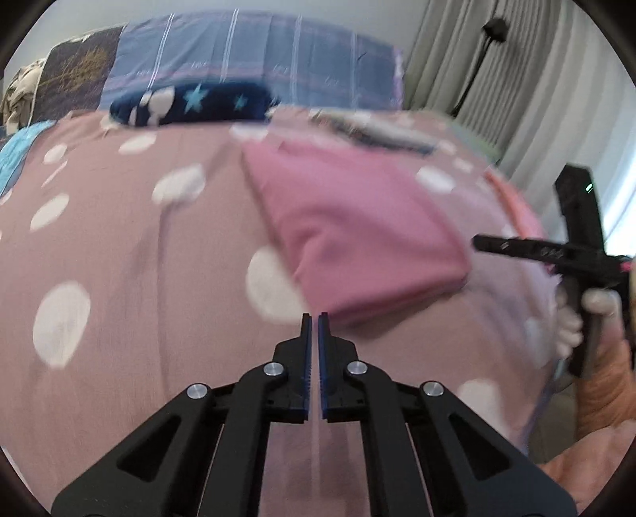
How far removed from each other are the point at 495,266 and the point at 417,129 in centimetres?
66.9

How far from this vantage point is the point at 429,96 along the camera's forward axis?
1171mm

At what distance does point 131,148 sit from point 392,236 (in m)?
0.40

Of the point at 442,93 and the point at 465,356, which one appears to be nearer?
the point at 465,356

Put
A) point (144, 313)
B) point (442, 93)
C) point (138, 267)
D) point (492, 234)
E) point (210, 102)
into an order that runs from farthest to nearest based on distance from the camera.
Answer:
point (442, 93), point (210, 102), point (492, 234), point (138, 267), point (144, 313)

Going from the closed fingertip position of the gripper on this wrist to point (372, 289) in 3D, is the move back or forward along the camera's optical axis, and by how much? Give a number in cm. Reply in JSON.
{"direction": "forward", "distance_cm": 3.5}

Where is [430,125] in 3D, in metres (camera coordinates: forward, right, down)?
(0.786, 0.456, -0.525)

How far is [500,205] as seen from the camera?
0.41 m

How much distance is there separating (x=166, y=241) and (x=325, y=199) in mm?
141

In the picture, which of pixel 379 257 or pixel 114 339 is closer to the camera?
pixel 114 339

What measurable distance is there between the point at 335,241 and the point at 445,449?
0.499 feet

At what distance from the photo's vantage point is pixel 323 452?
4.18 inches

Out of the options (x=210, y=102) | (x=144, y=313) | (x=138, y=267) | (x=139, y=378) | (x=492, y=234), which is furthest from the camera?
(x=210, y=102)

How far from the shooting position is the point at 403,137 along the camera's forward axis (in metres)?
0.43

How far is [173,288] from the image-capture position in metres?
0.16

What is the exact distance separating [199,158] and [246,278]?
8.23 inches

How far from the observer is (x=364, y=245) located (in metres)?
0.19

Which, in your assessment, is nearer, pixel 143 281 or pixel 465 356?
pixel 143 281

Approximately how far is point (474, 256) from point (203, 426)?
1.124 feet

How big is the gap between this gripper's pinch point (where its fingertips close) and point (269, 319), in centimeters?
4.3

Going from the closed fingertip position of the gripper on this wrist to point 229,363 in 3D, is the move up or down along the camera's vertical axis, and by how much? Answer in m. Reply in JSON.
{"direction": "down", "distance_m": 0.029}

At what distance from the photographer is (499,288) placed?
9.98 inches

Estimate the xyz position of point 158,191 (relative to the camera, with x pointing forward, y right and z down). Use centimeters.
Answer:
(22.2, -17.3, -7.3)

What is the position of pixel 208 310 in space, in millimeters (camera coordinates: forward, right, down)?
(153, -73, 35)

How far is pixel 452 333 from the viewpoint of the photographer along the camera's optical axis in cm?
18.7

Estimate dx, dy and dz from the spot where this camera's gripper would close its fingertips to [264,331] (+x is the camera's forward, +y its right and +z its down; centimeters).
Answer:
(2.3, -3.3, 1.3)

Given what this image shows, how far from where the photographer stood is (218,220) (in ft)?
0.70
